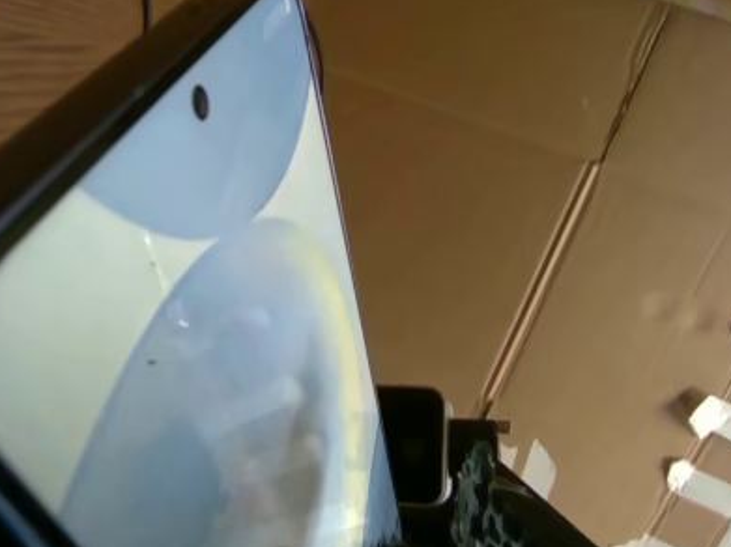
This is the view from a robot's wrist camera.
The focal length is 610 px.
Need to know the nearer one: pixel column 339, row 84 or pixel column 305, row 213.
pixel column 305, row 213

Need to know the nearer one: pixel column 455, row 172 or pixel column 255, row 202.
pixel column 255, row 202

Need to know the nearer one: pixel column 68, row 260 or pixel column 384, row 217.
pixel column 68, row 260

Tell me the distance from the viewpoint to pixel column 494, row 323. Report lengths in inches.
35.5 in

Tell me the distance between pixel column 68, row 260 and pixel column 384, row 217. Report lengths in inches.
33.2 in

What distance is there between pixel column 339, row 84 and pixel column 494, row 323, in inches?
16.2 in

